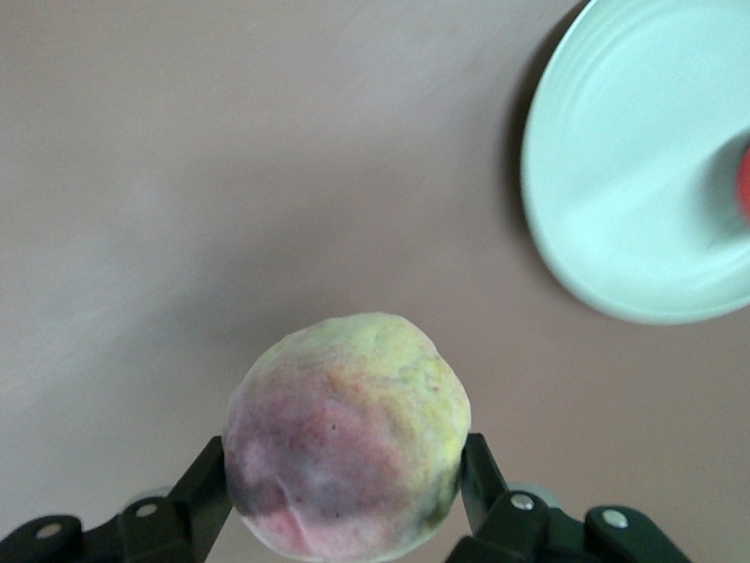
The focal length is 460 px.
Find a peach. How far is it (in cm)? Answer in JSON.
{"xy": [349, 416], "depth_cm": 12.0}
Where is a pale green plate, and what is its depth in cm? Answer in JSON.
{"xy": [636, 140], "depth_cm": 28.5}
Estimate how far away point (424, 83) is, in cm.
27.4
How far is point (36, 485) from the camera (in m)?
0.360
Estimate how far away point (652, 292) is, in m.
0.312
